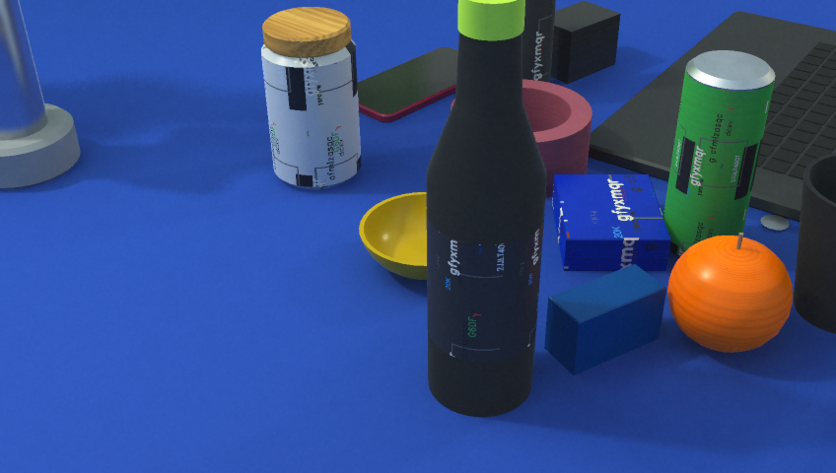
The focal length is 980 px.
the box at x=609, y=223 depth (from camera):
0.652 metres
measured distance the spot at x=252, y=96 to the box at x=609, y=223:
0.376 metres
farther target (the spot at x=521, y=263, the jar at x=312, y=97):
the jar at x=312, y=97
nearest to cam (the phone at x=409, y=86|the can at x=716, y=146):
the can
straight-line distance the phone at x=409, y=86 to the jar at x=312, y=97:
0.195 metres
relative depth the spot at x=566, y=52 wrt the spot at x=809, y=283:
0.289 metres
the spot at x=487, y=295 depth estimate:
0.493 metres
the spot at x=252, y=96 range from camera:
0.880 metres
